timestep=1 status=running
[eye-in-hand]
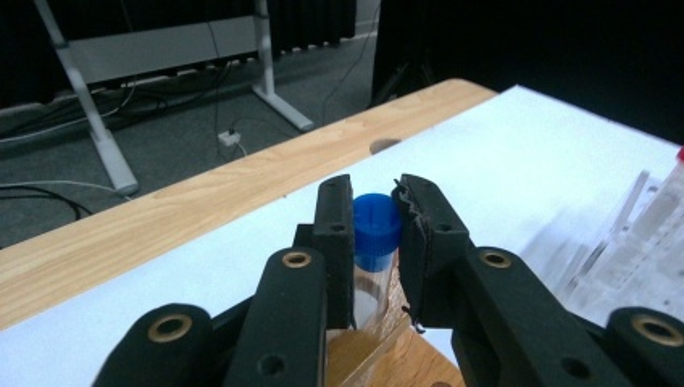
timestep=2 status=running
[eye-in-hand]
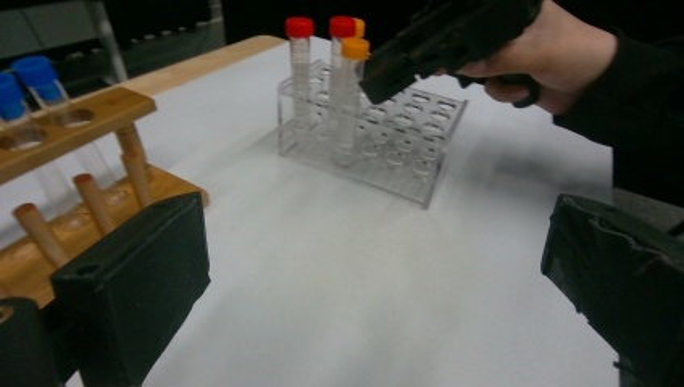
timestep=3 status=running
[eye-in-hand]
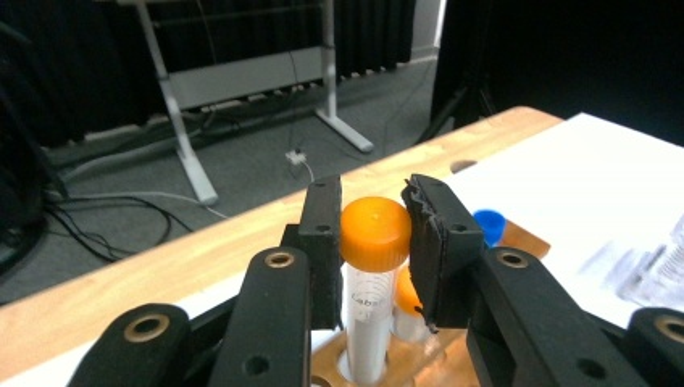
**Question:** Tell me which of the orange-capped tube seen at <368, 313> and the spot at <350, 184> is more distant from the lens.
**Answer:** The spot at <350, 184> is the more distant one.

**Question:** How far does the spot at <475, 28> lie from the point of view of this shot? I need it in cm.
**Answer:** It's roughly 130.8 centimeters from the lens.

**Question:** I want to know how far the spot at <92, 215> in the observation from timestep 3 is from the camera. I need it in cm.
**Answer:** The camera is 132.1 centimeters from the spot at <92, 215> in the observation from timestep 3.

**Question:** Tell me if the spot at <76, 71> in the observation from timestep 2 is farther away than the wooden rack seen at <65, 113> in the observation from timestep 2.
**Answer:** yes

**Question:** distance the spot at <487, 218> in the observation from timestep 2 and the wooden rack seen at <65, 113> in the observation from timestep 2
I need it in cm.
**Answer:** Looks like 31.8 centimeters.

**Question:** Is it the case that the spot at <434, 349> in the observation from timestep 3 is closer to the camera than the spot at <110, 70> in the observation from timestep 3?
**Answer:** yes

